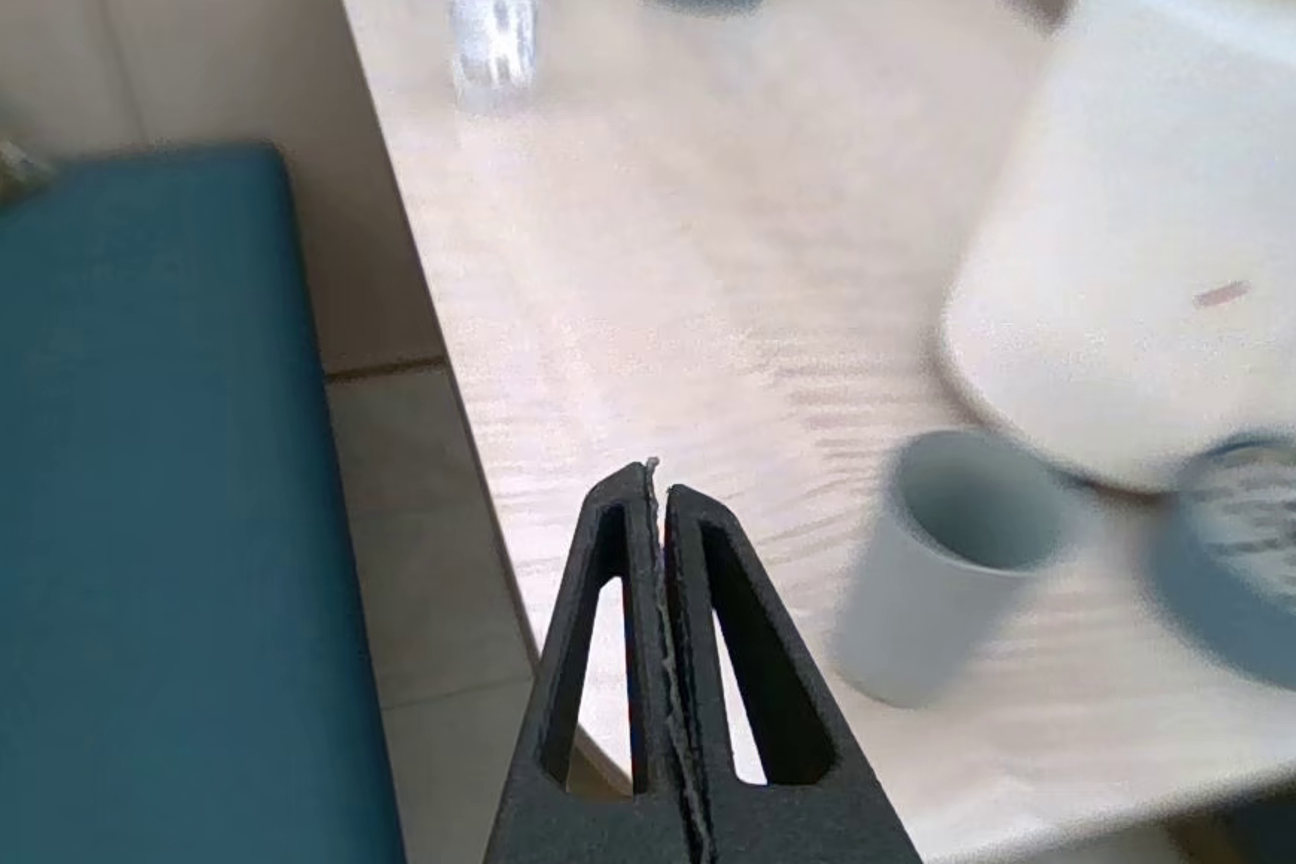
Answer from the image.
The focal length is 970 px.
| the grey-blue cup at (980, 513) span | 5 inches |
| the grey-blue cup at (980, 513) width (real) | 3 inches |
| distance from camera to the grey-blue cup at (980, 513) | 16 inches |
